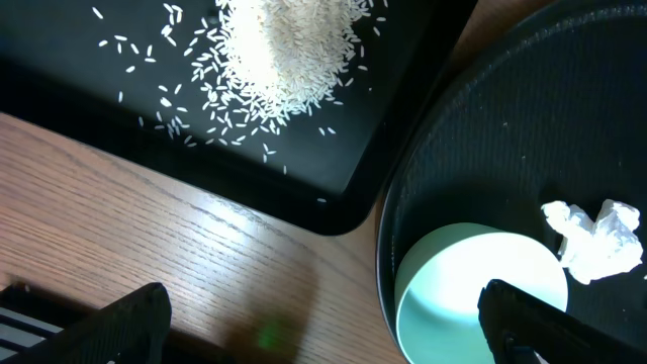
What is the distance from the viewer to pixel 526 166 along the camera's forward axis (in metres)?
0.25

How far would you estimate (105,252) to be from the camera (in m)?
0.24

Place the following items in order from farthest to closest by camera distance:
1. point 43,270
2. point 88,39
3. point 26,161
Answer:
point 43,270
point 26,161
point 88,39

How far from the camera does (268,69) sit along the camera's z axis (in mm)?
214

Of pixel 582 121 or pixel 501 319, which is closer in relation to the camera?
pixel 501 319

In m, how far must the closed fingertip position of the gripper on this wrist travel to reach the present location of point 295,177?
0.15

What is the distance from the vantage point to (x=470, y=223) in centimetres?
25.1

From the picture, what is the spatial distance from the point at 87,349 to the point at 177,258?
0.656ft

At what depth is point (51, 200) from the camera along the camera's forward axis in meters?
0.23

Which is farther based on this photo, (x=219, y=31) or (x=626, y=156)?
(x=626, y=156)

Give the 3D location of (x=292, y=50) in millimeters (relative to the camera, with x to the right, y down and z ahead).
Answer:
(-21, -85, 210)

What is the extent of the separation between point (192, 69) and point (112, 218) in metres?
0.12

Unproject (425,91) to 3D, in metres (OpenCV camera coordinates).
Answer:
(0.060, -0.055, 0.198)

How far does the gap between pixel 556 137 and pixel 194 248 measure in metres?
0.28

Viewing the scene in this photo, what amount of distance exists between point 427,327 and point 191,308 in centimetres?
18.9

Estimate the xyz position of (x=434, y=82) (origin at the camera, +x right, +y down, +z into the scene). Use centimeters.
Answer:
(6.4, -5.9, 19.3)

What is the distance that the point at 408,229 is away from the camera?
0.25m

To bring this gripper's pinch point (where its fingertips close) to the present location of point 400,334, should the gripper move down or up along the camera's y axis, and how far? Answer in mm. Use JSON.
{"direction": "down", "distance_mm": 75}

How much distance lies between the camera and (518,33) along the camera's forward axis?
0.22 m

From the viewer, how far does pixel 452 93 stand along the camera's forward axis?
224 millimetres

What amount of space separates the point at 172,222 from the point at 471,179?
0.23 metres

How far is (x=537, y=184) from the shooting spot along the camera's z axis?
0.824ft

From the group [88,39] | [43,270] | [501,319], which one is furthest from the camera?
[43,270]

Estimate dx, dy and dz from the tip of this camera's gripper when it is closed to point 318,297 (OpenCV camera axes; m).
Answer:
(-0.005, 0.061, 0.174)

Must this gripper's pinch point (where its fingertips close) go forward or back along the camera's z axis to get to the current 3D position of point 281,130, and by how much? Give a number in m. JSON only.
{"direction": "forward", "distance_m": 0.131}

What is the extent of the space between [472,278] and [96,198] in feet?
0.96
